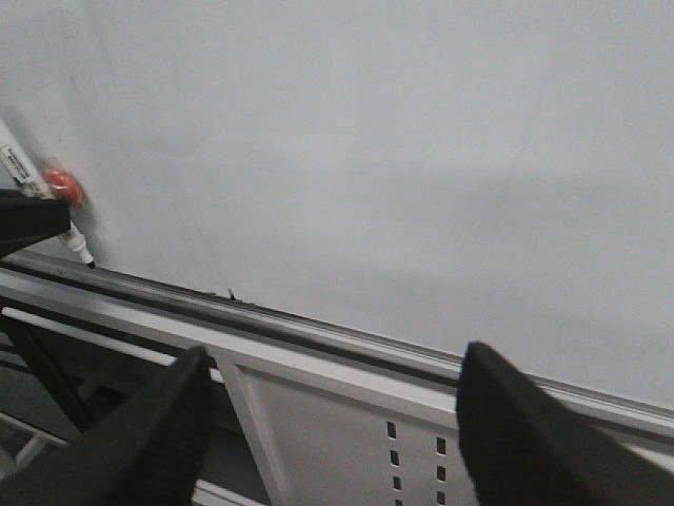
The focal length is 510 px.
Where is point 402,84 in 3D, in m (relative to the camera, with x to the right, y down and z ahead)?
(0.026, -0.067, 0.220)

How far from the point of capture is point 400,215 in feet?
0.86

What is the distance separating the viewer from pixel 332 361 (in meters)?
0.38

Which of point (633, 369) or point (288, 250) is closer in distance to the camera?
point (633, 369)

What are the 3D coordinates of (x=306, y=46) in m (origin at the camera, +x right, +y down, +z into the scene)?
(-0.015, -0.085, 0.227)

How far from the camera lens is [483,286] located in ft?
0.89

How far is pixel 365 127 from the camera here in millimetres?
239

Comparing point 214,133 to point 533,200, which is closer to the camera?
point 533,200

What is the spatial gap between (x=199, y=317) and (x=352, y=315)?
151 mm

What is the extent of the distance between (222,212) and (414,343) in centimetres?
14.4

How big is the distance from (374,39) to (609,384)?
0.713 ft

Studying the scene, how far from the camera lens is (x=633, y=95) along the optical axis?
189 mm

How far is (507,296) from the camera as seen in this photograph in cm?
26.9

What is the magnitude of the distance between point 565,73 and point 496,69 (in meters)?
0.03

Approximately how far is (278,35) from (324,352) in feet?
0.72

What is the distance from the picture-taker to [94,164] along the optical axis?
13.20 inches

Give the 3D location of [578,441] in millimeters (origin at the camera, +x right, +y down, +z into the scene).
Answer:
(35, 29, 76)

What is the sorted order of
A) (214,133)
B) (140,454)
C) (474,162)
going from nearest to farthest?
(140,454) → (474,162) → (214,133)

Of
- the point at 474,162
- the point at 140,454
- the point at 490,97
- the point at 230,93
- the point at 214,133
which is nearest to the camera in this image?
the point at 140,454

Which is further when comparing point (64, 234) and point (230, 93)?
point (64, 234)

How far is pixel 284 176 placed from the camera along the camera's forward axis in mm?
277

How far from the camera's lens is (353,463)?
1.541 ft

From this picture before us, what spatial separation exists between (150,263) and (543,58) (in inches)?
11.80
